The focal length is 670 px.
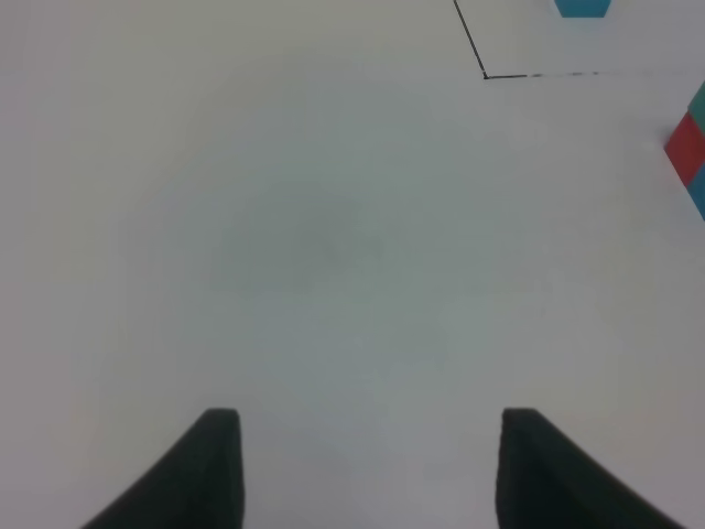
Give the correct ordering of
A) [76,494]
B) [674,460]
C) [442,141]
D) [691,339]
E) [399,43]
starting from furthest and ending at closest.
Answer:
[399,43]
[442,141]
[691,339]
[674,460]
[76,494]

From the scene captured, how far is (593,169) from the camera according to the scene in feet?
1.608

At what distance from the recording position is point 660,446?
0.372 meters

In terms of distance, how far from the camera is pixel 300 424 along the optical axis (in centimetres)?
36.5

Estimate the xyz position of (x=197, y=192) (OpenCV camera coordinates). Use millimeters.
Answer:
(-103, -46, 452)

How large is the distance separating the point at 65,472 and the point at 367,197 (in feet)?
0.808

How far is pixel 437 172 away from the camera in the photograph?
477 millimetres

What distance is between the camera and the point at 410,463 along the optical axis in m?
0.357

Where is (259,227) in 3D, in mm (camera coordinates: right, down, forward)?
(-60, -22, 439)

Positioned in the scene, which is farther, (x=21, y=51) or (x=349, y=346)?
(x=21, y=51)

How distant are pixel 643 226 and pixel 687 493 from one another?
18.1 cm

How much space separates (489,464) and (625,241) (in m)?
0.189

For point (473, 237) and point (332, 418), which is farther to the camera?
point (473, 237)

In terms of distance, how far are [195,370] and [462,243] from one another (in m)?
0.189

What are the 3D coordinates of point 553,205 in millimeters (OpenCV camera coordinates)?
(141, -39, 467)

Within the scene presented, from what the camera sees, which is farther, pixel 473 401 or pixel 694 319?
pixel 694 319

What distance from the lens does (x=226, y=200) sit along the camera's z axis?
0.450 meters

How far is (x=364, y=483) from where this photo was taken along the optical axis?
0.349 m

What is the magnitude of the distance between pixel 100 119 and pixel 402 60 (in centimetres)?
23.8

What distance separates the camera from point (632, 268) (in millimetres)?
441

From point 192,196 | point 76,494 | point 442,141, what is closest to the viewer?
point 76,494

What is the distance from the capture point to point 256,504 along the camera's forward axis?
33.9 centimetres

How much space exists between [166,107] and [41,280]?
0.162 meters
